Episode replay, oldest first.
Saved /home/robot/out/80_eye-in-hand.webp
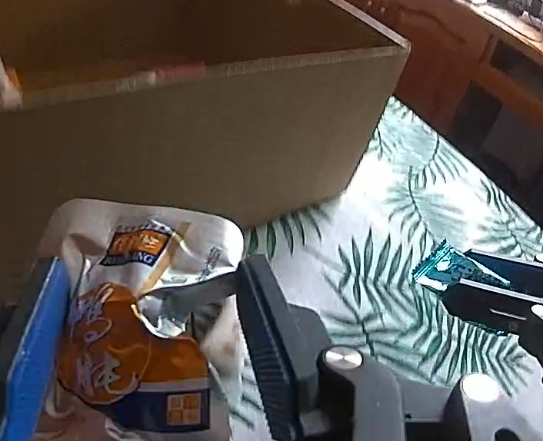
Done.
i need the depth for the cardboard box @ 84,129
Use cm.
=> 16
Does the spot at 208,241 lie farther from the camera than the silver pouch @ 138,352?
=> Yep.
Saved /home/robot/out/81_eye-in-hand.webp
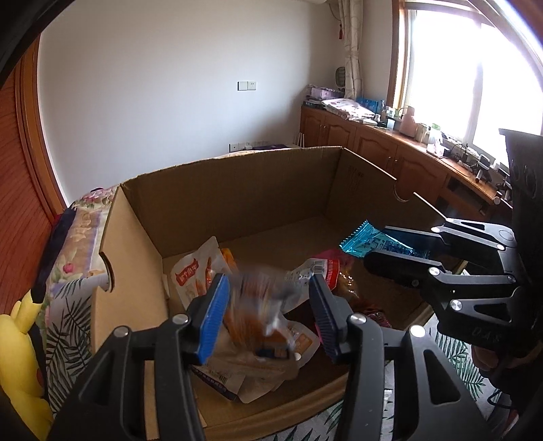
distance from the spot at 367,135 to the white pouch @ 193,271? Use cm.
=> 153
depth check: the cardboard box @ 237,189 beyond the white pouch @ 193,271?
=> Yep.
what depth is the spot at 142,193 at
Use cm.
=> 20
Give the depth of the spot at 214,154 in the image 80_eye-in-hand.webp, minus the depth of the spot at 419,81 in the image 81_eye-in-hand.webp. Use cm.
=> -87
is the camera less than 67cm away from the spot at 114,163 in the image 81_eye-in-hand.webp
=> Nope.
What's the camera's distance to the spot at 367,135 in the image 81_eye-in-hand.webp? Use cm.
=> 131
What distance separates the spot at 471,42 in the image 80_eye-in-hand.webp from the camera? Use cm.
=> 120
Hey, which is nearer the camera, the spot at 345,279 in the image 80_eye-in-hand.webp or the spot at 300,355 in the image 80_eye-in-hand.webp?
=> spot at 300,355 in the image 80_eye-in-hand.webp
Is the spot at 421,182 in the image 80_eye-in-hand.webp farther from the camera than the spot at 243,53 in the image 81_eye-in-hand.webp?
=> Nope.
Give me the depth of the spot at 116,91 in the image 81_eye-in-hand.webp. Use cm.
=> 106
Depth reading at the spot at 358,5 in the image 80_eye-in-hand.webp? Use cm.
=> 145
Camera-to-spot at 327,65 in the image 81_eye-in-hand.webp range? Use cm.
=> 165
